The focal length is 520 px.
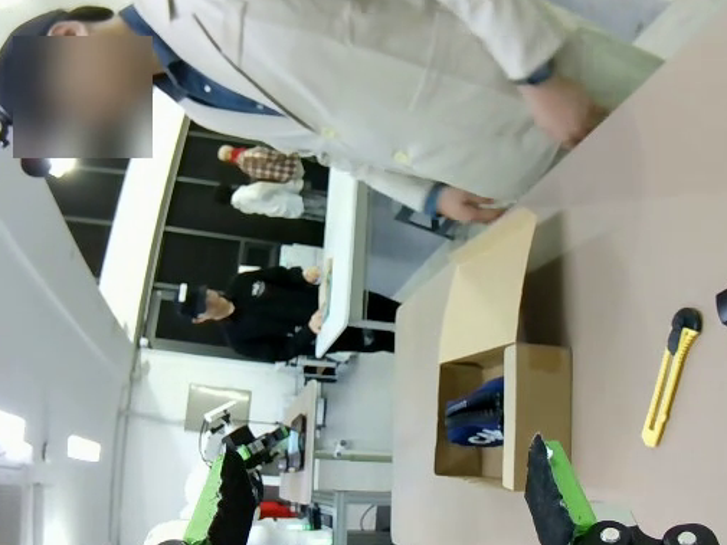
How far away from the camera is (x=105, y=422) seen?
15.583 ft

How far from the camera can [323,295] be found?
2398mm

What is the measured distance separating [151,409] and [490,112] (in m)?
5.866

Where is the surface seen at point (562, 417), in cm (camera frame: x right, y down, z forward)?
(24.6, 17.9, 60.4)

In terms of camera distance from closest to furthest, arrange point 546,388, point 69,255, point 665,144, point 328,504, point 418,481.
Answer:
point 665,144 → point 546,388 → point 418,481 → point 328,504 → point 69,255

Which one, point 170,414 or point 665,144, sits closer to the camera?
point 665,144

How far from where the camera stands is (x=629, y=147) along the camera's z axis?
570mm

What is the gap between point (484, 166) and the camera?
83.0cm

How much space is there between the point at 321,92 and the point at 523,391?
48.6 centimetres

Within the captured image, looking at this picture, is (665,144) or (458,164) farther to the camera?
(458,164)

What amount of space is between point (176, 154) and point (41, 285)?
165.67 inches

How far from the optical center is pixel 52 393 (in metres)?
3.277

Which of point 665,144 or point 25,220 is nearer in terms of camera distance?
point 665,144

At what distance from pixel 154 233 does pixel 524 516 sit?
20.864 ft

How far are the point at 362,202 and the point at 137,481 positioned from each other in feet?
15.735

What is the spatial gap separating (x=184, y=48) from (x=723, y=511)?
0.863m

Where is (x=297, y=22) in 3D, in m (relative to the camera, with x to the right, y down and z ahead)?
(-0.088, -0.329, 0.634)

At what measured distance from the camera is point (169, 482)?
5362 millimetres

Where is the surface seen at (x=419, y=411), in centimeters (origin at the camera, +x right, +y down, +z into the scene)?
(12.2, 30.5, 112.0)

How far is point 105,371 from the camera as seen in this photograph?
15.509 feet

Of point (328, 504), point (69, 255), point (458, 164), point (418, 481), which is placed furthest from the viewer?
point (69, 255)

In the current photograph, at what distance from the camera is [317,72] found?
0.692 metres

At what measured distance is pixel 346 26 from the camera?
2.111ft
